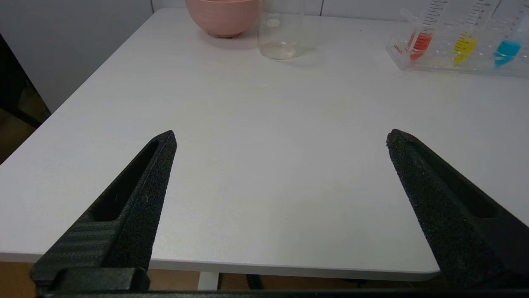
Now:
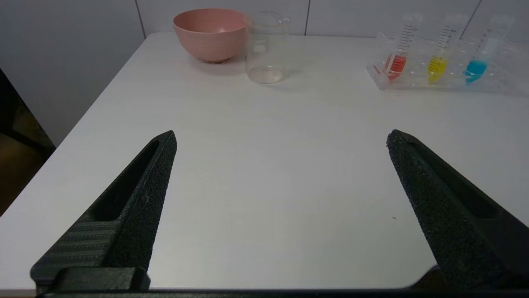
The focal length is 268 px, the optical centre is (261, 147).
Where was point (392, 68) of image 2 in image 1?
[416, 47]
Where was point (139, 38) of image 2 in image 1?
[147, 12]
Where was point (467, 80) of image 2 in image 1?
[497, 62]
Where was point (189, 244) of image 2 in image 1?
[191, 216]
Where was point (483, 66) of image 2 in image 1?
[516, 47]
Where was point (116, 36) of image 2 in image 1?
[123, 11]
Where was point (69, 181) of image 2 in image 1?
[66, 147]
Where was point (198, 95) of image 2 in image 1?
[206, 68]
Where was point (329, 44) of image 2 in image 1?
[346, 24]
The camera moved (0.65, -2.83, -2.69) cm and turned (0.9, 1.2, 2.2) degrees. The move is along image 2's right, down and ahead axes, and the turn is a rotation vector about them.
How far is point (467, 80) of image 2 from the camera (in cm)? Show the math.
Same point in image 1: (497, 62)
Lens distortion: small
Without the rotation = (497, 62) rotated by (-0.9, -1.2, -2.2) degrees = (483, 59)
Shift in y = 59 - 80 = -21 px
Pixels from centre = 59 - 147 = -88 px
Depth = (focal length * move down - pixels from centre * move ahead) / shift = (268 * (-2.83) - (-88) * (-2.69)) / (-21) = (-758.44 - 236.72) / (-21) = -995.16 / (-21) = 47.4 cm
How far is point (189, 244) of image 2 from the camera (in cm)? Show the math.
Same point in image 1: (191, 216)
Lens distortion: small
Without the rotation = (191, 216) rotated by (-0.9, -1.2, -2.2) degrees = (187, 224)
Shift in y = 224 - 244 = -20 px
Pixels from centre = 224 - 147 = 77 px
Depth = (focal length * move down - pixels from centre * move ahead) / shift = (268 * (-2.83) - 77 * (-2.69)) / (-20) = (-758.44 - (-207.13)) / (-20) = -551.31 / (-20) = 27.6 cm
